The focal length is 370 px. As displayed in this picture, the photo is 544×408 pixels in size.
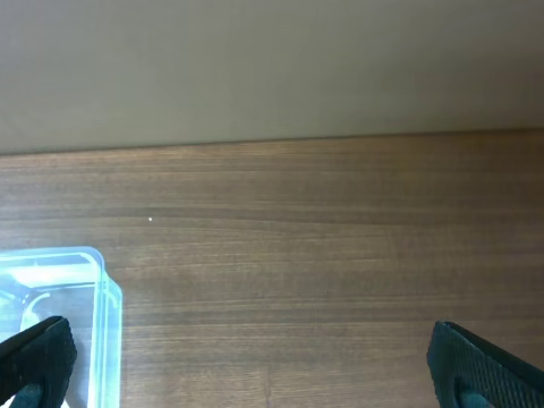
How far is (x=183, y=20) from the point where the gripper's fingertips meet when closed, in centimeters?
31.3

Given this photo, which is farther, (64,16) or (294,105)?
(294,105)

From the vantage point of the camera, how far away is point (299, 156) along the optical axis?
50.9cm

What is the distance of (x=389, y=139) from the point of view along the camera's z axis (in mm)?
534

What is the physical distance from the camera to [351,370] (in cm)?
40.1

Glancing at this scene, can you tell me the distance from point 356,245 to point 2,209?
44.4cm

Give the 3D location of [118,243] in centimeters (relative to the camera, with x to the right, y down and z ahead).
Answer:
(-18.6, 4.7, 43.5)

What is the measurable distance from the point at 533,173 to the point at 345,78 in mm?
319

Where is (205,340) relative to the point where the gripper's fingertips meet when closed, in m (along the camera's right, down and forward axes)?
(-0.067, 0.115, 0.304)

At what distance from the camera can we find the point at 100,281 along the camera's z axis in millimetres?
322

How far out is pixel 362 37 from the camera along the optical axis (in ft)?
1.210

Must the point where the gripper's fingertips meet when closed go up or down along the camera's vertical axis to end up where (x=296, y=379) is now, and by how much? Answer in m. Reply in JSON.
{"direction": "down", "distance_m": 0.151}

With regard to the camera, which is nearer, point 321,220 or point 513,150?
point 321,220

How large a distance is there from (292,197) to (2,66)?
347mm

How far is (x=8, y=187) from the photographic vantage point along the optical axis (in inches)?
17.78

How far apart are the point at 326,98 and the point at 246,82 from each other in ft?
0.340

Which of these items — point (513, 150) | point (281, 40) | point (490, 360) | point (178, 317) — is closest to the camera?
point (490, 360)

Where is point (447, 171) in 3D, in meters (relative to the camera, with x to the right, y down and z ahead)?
(0.241, -0.045, 0.520)

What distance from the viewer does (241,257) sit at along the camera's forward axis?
44.2 cm

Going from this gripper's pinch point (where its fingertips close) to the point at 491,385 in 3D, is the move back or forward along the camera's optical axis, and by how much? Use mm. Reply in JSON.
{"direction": "back", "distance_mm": 21}

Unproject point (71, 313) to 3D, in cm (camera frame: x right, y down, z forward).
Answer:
(-22.3, 12.2, 39.6)

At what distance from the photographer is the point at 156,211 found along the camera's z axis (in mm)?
457

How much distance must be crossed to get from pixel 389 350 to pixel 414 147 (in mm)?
279

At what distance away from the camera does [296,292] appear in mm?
430

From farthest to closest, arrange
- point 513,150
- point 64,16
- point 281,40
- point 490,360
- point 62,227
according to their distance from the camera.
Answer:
1. point 513,150
2. point 62,227
3. point 281,40
4. point 64,16
5. point 490,360

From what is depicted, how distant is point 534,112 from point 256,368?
19.82 inches

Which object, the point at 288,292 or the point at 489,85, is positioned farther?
the point at 489,85
